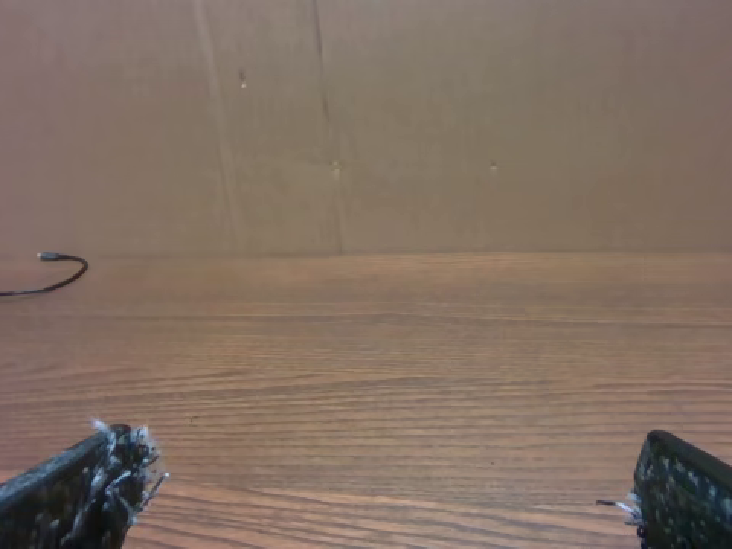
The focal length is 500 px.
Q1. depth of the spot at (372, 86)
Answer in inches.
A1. From the viewpoint of this photo, the spot at (372, 86) is 22.3 in away.

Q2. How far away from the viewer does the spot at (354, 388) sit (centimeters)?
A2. The estimated depth of the spot at (354, 388) from the camera is 40.7 cm.

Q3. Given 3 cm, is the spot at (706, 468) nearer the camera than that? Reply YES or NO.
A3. NO.

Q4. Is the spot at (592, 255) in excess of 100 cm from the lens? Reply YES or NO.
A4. NO.

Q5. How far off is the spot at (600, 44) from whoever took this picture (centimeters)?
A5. From where the picture was taken, the spot at (600, 44) is about 50.3 cm away.

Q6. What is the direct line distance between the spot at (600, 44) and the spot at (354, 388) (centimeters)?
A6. Taking depth into account, the spot at (600, 44) and the spot at (354, 388) are 43.2 cm apart.

